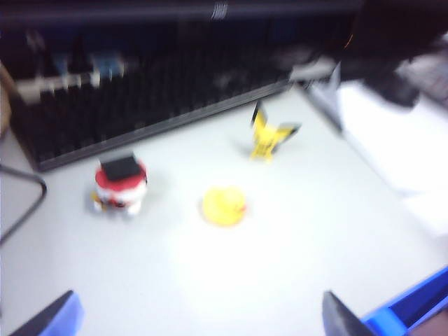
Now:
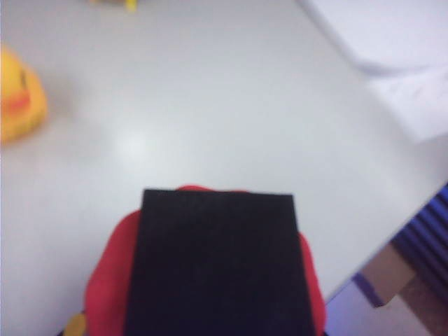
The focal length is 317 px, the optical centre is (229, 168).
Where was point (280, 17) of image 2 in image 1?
[350, 162]
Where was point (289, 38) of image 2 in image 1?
[356, 174]
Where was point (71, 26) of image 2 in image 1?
[247, 173]
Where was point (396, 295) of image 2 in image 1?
out of view
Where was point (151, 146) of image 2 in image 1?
[289, 229]
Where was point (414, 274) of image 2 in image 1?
out of view
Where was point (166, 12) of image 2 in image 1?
[288, 164]
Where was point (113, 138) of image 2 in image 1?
[272, 225]
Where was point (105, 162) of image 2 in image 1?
[270, 235]
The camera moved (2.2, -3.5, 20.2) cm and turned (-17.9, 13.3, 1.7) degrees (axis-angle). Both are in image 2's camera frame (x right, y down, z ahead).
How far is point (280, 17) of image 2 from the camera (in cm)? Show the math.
Same point in image 1: (350, 162)
Lens distortion: small
Corrected for the turn = (350, 162) rotated by (17.9, -13.3, -1.7) degrees = (273, 59)
Shift in y = 59 - 17 = 42 px
Pixels from centre = 59 - 168 = -109 px
Depth = (focal length × move down - pixels from centre × move ahead) / shift = (317 × (-3.5) - (-109) × 20.2) / 42 = (-1109.5 - (-2201.8)) / 42 = 1092.3 / 42 = 26.0 cm
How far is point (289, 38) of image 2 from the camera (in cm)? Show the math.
Same point in image 1: (356, 174)
Lens distortion: small
Corrected for the turn = (356, 174) rotated by (17.9, -13.3, -1.7) degrees = (278, 72)
Shift in y = 72 - 38 = 34 px
Pixels from centre = 72 - 168 = -96 px
Depth = (focal length × move down - pixels from centre × move ahead) / shift = (317 × (-3.5) - (-96) × 20.2) / 34 = (-1109.5 - (-1939.2)) / 34 = 829.7 / 34 = 24.4 cm
